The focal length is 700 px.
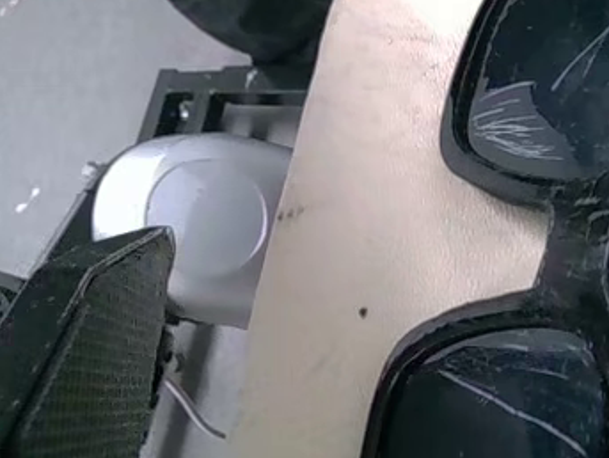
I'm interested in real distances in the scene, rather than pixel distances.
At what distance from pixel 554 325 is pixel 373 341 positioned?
1.71 inches

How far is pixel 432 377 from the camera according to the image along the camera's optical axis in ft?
0.368

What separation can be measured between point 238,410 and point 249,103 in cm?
82.4

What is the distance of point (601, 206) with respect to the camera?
9.8 centimetres

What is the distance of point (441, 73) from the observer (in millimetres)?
144

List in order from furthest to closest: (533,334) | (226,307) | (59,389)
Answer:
1. (226,307)
2. (533,334)
3. (59,389)

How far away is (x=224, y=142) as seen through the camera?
337 millimetres

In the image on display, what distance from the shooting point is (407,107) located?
0.146 metres

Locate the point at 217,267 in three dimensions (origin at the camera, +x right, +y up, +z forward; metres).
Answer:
(-0.038, -0.017, 0.316)

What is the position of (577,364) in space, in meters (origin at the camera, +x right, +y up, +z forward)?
(0.037, -0.018, 0.094)

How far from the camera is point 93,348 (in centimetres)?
7.4

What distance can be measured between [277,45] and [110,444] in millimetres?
926

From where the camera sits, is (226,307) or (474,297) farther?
(226,307)

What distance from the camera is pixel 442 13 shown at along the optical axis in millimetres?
149

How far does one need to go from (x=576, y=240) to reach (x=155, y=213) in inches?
9.04

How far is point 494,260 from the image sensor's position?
125mm

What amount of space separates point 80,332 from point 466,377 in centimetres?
6.0

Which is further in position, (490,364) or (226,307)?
(226,307)

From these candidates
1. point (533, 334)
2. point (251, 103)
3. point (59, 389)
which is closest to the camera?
point (59, 389)

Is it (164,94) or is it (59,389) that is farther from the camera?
(164,94)

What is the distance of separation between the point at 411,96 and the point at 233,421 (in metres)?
0.077

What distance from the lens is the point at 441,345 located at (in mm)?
112

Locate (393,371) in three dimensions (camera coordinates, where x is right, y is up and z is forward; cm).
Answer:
(1.5, -2.4, 11.8)
